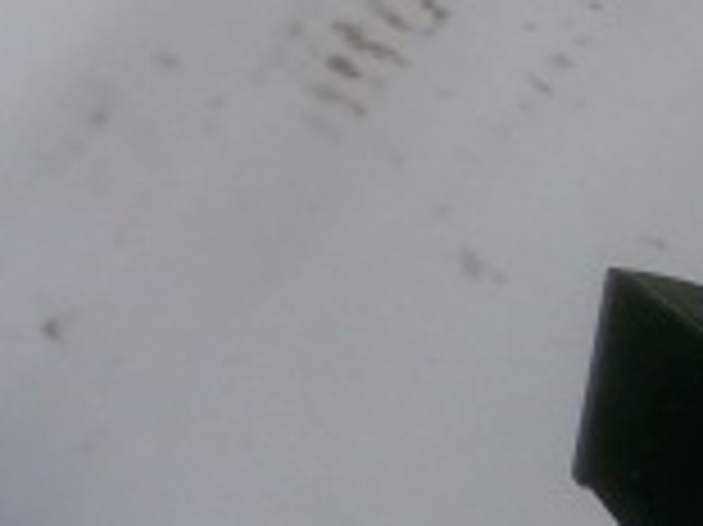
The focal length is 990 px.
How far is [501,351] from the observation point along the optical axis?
0.342 metres

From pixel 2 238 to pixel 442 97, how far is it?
158mm

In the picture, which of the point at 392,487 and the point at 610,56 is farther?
the point at 610,56

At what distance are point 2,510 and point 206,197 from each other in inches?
5.07

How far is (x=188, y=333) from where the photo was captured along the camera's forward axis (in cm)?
33.1

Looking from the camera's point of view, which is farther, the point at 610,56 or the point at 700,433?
the point at 610,56

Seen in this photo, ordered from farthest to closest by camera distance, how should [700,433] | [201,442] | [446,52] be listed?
[446,52] > [201,442] > [700,433]

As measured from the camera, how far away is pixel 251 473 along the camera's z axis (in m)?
0.329

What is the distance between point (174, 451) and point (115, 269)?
0.214 ft

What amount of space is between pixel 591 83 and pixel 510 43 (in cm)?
3.0

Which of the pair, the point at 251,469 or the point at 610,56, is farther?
the point at 610,56

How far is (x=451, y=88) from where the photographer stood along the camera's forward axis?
34.9cm

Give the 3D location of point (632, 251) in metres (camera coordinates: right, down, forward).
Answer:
(0.088, -0.003, 0.349)

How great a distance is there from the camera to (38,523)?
319 millimetres

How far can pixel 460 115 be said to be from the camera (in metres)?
0.348

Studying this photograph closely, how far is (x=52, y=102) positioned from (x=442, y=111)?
13.4 centimetres

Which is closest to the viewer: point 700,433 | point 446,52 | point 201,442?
point 700,433

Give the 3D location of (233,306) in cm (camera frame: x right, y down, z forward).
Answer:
(-4.1, 1.5, 33.4)

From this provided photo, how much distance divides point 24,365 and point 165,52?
0.120m

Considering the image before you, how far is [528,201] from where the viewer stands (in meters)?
0.348

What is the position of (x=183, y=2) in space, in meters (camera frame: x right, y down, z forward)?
(-0.059, -0.092, 0.343)

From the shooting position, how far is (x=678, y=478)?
0.320ft

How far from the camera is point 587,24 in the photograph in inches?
14.00
